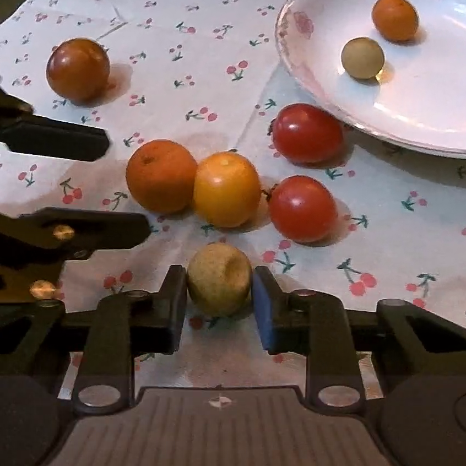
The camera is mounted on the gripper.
If the tan round fruit located at (363,58) were pushed sideways until it fit snugly against the dark red tomato located at (77,69), which way would it travel in the photo, left or right?
[a] left
[b] right
Answer:
a
If a laser pointer's dot moved from the tan round fruit located at (363,58) to the dark red tomato located at (77,69) on a screen displaying this picture, would it travel left or right?
[a] left
[b] right
Answer:
a
